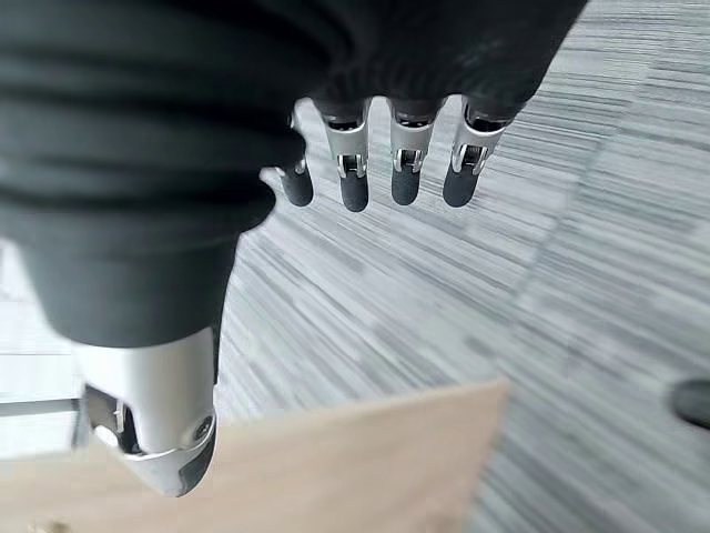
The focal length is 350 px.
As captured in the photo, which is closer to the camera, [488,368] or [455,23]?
[455,23]

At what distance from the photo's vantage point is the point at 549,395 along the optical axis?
60.2 centimetres

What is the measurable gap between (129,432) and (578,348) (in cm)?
67.9

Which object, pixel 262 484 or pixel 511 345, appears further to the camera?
pixel 511 345

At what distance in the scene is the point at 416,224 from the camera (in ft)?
2.67

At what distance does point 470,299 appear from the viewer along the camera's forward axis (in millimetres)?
709

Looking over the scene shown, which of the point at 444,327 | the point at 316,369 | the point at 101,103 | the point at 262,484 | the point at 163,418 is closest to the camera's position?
the point at 101,103

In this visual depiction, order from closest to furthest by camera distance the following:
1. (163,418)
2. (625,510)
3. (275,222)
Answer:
(163,418)
(625,510)
(275,222)

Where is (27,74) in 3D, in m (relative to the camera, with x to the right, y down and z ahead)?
(-0.031, -0.020, 0.034)

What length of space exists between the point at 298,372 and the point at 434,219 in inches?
22.80

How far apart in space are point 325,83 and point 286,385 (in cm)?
106.1

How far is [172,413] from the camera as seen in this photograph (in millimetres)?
70

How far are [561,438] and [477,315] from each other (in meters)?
0.24

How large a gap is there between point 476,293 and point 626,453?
0.34m

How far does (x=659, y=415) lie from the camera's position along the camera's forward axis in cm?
50.7

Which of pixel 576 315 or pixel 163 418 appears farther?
pixel 576 315

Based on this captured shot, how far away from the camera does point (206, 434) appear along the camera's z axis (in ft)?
0.29

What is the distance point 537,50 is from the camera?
0.210ft

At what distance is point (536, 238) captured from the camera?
644 mm

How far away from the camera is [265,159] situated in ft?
0.20

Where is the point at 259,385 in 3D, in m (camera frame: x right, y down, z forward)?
(-0.267, 0.342, 1.142)

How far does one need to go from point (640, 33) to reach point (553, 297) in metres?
0.46

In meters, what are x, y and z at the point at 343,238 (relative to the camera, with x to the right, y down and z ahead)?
(0.008, -0.121, 0.966)
